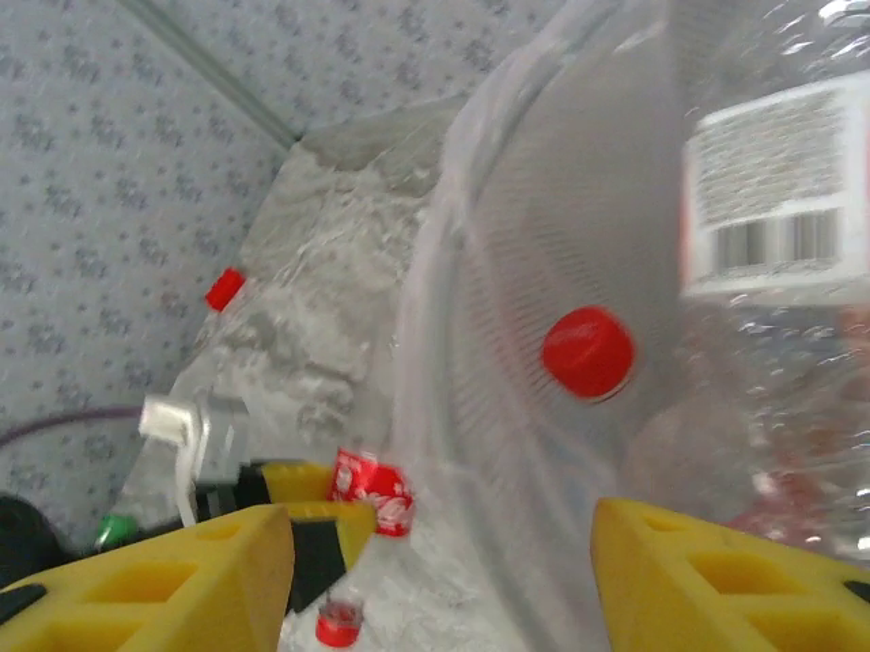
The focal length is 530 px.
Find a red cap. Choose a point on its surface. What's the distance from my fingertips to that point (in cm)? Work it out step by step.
Where the fingertips would meet: at (442, 527), depth ≈ 9.3 cm
Red cap: at (587, 349), depth ≈ 17.0 cm
Ahead = object depth - fingertip depth = 17.0 - 9.3 = 7.7 cm
Right of the fingertips ≈ 4.7 cm
Down from the fingertips ≈ -2.8 cm
Distance = √(ahead² + right² + down²) = √(7.7² + 4.7² + (-2.8)²) = 9.4 cm
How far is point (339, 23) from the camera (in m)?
0.672
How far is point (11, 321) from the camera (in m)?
0.670
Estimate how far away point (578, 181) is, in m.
0.180
